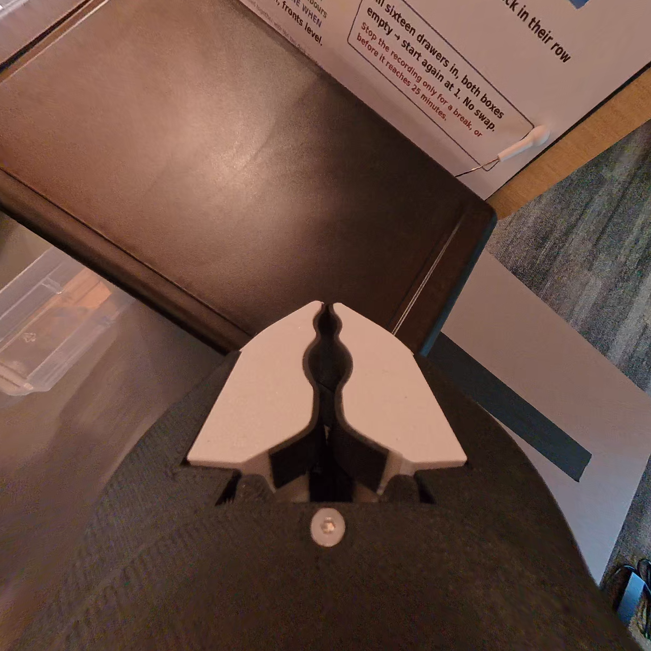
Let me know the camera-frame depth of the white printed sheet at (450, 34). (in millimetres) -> I'd estimate 162 millimetres.
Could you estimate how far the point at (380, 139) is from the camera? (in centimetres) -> The point at (380, 139) sits about 16.8 centimetres away.
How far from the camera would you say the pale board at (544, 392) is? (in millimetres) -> About 421 millimetres from the camera.
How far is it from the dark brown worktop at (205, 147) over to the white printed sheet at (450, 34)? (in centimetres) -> Approximately 15.0 centimetres.
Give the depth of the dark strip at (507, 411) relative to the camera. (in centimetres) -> Close to 40.5 centimetres.
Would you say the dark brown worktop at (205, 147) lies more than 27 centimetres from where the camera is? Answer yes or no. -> No.
